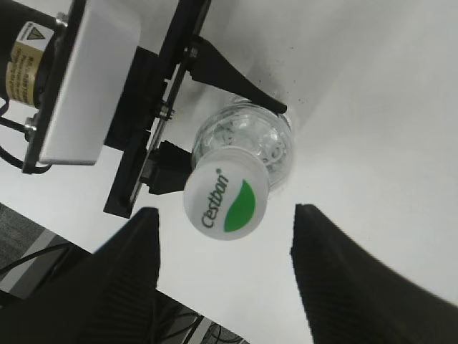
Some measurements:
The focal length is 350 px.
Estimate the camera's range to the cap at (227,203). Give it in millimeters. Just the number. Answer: 129
